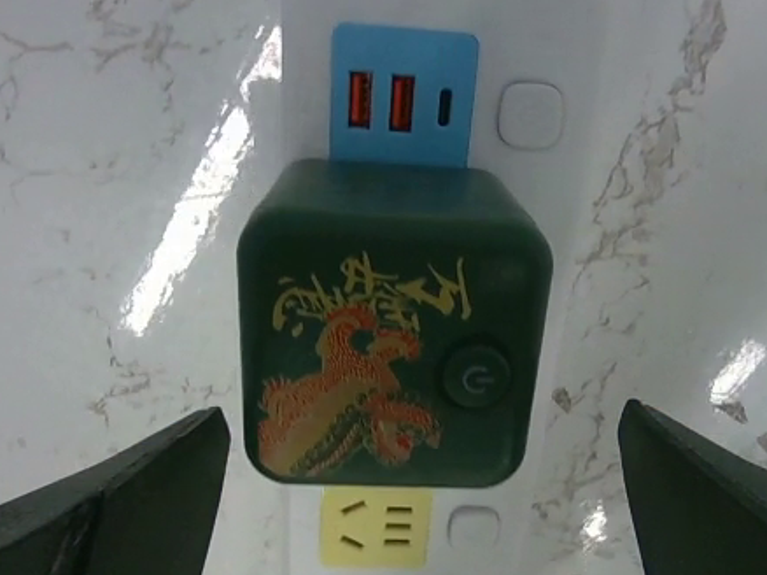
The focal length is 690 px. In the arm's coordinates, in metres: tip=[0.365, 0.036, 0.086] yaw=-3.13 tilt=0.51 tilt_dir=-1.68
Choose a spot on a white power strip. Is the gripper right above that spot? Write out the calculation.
White power strip: at (419, 21)
Where the gripper would land: (420, 425)
Offset right in the image ≈ 0.003 m
Offset up in the image ≈ 0.082 m
Image right, in the arm's axes = (cos(yaw), sin(yaw)) = (cos(-3.13), sin(-3.13)) = (-1.000, -0.012)
Image up, in the arm's axes = (-sin(yaw), cos(yaw)) = (0.012, -1.000)
Move = offset right * image right + offset up * image up = 0.003 * (-1.000, -0.012) + 0.082 * (0.012, -1.000) = (-0.002, -0.082) m
New position = tip + move = (0.365, 0.036) + (-0.002, -0.082) = (0.363, -0.046) m
Distance to move = sqrt((-0.002)^2 + (-0.082)^2) = 0.082 m
Lined up (within 0.02 m)? 0.082 >= 0.02, so no
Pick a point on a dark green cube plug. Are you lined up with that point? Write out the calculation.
Dark green cube plug: at (393, 328)
Where the gripper would land: (420, 425)
Offset right in the image ≈ -0.006 m
Offset up in the image ≈ 0.028 m
Image right, in the arm's axes = (cos(yaw), sin(yaw)) = (cos(-3.13), sin(-3.13)) = (-1.000, -0.012)
Image up, in the arm's axes = (-sin(yaw), cos(yaw)) = (0.012, -1.000)
Move = offset right * image right + offset up * image up = -0.006 * (-1.000, -0.012) + 0.028 * (0.012, -1.000) = (0.006, -0.028) m
New position = tip + move = (0.365, 0.036) + (0.006, -0.028) = (0.371, 0.008) m
Distance to move = sqrt(0.006^2 + (-0.028)^2) = 0.029 m
Lined up (within 0.02 m)? 0.029 >= 0.02, so no
